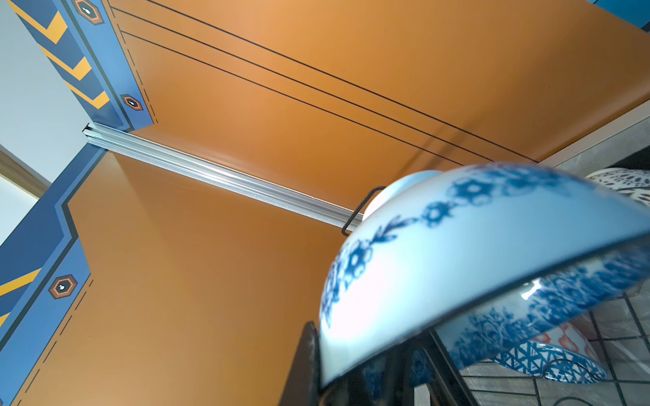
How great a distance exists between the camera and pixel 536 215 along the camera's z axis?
5.3 centimetres

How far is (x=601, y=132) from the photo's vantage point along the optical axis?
372 millimetres

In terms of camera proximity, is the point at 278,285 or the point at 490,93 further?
the point at 278,285

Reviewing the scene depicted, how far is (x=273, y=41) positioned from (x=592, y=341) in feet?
1.771

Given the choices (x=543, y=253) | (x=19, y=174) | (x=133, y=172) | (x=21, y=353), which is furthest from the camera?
(x=19, y=174)

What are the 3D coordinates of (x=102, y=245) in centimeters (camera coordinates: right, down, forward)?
(-51.7, 9.2, 61.1)

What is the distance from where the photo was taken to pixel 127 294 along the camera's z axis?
59.3cm

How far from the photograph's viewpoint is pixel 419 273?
0.058m

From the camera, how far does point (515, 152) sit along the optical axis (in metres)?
0.461

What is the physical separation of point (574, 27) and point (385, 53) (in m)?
0.214

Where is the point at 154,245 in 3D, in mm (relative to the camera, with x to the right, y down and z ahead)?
(-414, 96, 641)

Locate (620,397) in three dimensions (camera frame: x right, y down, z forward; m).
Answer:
(0.298, 0.183, 0.274)

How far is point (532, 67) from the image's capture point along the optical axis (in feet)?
1.098

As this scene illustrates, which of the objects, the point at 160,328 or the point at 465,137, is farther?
the point at 160,328

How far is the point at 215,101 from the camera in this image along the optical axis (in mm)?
517

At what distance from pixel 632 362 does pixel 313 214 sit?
623 mm

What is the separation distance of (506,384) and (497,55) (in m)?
0.428

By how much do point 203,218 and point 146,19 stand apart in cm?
43.2

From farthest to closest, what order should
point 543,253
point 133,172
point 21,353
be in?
point 133,172, point 21,353, point 543,253

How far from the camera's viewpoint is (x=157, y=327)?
587 mm

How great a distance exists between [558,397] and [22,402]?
33.65 inches

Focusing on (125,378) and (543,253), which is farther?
(125,378)

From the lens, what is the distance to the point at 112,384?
53.5 cm
